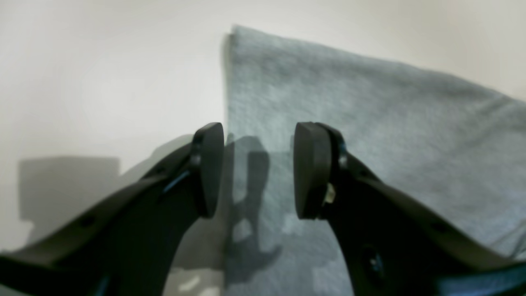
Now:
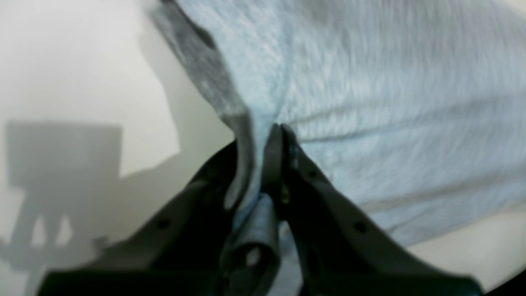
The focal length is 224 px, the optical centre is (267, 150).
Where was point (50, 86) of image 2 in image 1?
out of view
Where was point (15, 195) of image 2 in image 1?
out of view
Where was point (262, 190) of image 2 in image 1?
moved
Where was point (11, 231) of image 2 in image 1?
out of view
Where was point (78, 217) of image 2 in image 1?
out of view
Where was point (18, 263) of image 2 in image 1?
out of view
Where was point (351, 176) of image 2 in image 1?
out of view
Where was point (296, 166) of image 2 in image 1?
on the gripper
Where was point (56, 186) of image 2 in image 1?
out of view
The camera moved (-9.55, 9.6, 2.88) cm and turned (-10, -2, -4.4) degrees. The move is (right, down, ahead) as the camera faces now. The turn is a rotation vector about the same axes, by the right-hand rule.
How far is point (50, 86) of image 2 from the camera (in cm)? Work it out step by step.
In image 1: out of view, so can't triangulate
Estimated depth ≈ 12.9 cm
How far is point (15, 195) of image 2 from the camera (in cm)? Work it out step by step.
In image 1: out of view, so can't triangulate
Estimated depth ≈ 14.1 cm
